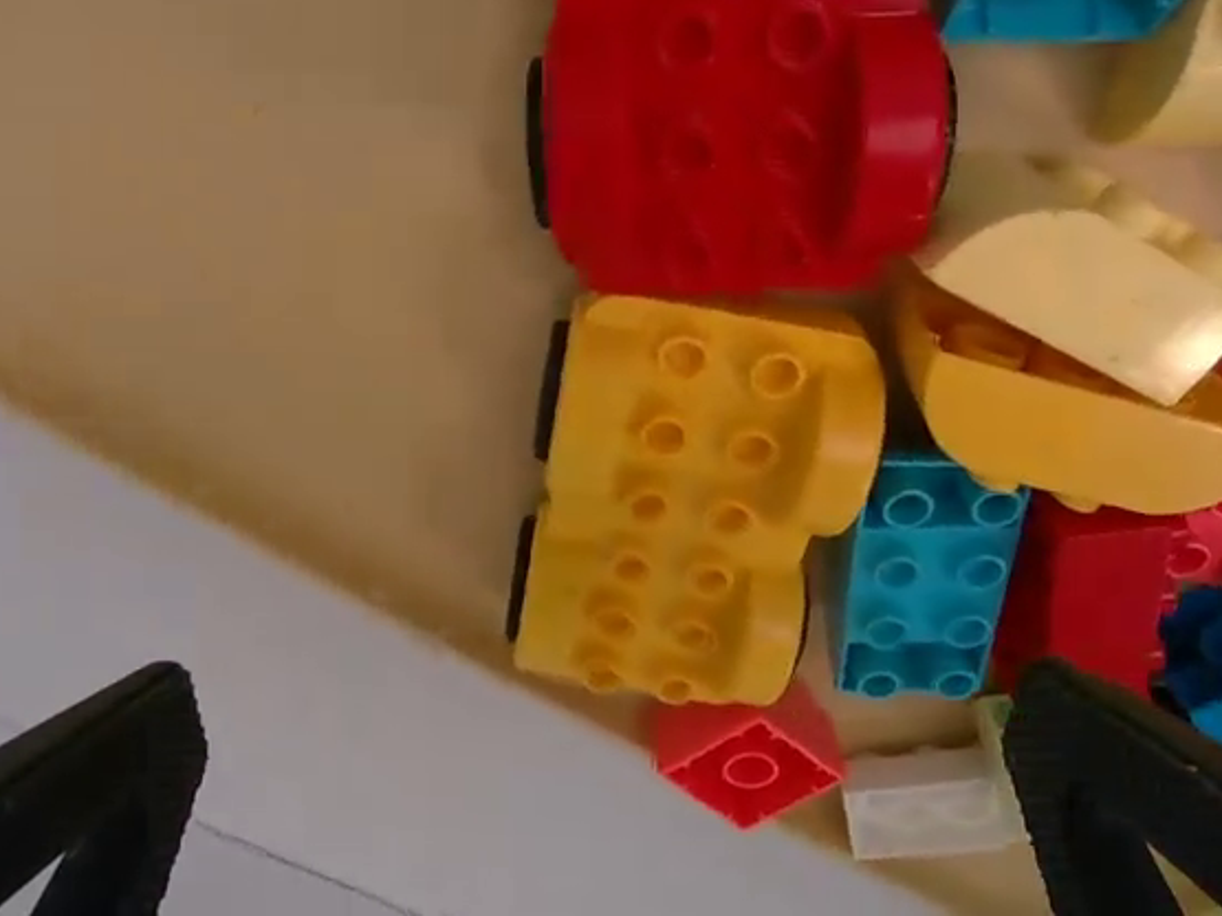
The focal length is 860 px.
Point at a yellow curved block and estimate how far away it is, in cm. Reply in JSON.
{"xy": [1090, 421], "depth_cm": 14.3}
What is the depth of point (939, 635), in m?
0.181
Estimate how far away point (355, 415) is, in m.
0.189
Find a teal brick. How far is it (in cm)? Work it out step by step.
Position in the image: (932, 584)
Endpoints: (837, 557), (1003, 600)
Apparent span = √((1003 − 837)² + (600 − 557)²) = 171 px
Physical span ≈ 3.5 cm
Depth = focal length × physical span ÷ apparent span = 860 × 3.5 ÷ 171 = 17.6 cm
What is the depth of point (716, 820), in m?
0.261
